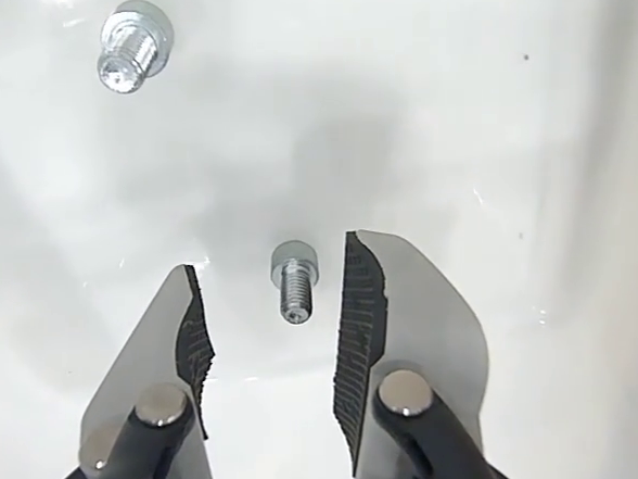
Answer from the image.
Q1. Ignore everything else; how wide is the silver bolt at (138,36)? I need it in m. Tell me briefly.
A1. The span of the silver bolt at (138,36) from edge to edge is 0.013 m.

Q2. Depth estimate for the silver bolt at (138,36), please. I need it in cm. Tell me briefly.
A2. The estimated depth of the silver bolt at (138,36) from the camera is 9.5 cm.

